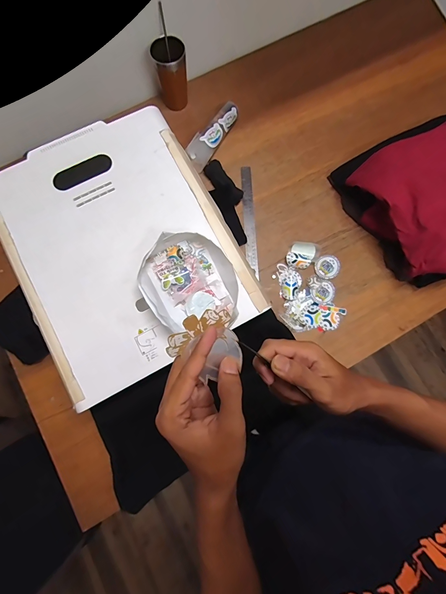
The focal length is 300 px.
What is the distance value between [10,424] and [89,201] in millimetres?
827

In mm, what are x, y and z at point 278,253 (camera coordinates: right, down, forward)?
(141, -110, 753)

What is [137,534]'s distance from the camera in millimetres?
1307

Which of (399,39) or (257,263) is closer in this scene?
(257,263)

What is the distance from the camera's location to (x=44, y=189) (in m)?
0.591

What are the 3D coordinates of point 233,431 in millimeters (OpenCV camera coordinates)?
(9, 115, 253)

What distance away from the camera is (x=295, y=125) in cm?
81.7

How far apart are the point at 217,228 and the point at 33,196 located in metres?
0.368

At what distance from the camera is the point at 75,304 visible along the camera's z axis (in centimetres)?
55.6

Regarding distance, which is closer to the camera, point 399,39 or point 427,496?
point 427,496

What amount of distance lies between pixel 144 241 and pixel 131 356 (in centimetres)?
22.1

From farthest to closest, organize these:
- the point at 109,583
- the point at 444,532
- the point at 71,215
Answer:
the point at 109,583 → the point at 71,215 → the point at 444,532

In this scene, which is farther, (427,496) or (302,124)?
(302,124)

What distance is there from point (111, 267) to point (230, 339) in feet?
1.232

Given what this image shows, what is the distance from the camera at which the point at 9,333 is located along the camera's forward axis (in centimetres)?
66.7

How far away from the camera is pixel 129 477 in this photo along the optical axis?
0.634 metres

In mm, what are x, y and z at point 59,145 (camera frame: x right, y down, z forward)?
(-335, -311, 611)

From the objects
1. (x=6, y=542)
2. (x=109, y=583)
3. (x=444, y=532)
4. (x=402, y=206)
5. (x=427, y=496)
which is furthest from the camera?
(x=109, y=583)

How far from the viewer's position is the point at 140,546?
4.274ft

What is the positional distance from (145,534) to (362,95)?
6.008 ft

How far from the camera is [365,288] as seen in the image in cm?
74.4

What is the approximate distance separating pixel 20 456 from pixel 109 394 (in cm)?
124.6

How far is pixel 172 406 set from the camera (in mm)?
258
